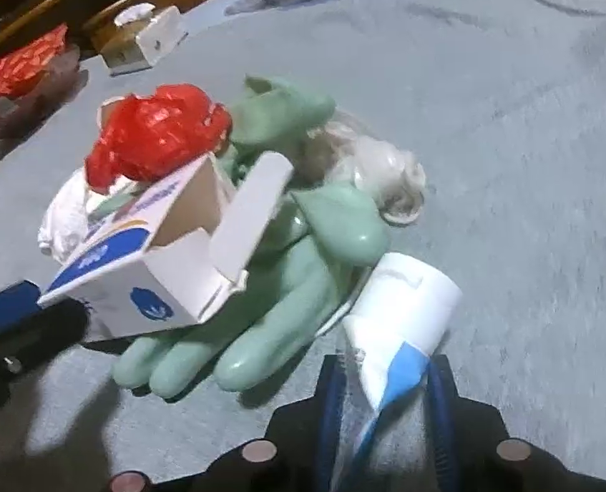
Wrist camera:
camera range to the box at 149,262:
13 cm
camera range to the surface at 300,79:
34 cm
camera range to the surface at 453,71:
27 cm
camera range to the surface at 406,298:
13 cm
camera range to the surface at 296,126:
17 cm
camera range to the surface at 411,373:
12 cm
